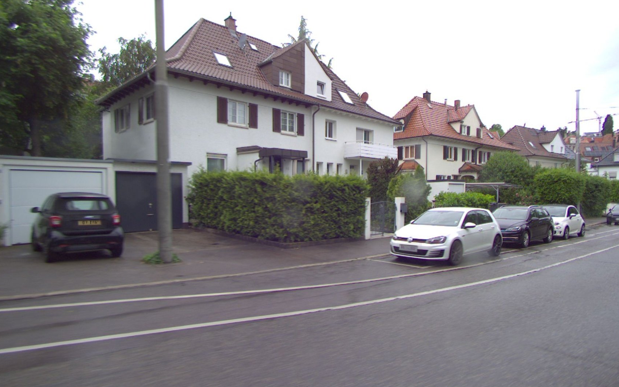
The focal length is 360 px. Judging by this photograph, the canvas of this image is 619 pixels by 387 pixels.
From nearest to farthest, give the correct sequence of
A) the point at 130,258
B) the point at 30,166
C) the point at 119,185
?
the point at 130,258 < the point at 30,166 < the point at 119,185

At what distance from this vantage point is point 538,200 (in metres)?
28.8

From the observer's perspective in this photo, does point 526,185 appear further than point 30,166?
Yes

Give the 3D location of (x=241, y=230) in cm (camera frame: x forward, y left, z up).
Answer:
(1266, 239, -126)

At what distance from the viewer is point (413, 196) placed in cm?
1545

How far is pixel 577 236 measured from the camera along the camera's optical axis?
1568 centimetres

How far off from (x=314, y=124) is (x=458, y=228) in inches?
595

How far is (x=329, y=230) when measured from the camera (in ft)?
40.6

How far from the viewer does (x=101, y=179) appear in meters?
11.9

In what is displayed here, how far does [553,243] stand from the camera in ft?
42.8

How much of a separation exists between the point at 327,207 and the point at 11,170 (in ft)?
31.0

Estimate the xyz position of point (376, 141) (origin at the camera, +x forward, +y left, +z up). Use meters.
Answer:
(28.21, -5.22, 3.85)

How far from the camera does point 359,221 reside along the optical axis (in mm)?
13289

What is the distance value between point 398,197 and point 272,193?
19.3ft

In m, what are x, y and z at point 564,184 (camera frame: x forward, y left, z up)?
(27.09, -19.03, 0.65)

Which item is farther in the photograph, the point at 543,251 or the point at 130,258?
the point at 543,251

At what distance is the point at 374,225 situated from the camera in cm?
1607

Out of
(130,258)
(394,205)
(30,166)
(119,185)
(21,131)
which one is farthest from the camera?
(21,131)

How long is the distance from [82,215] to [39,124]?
1342 centimetres

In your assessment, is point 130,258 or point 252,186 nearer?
point 130,258

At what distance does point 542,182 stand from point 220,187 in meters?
25.9

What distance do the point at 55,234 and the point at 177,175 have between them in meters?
6.99

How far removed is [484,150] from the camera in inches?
1626
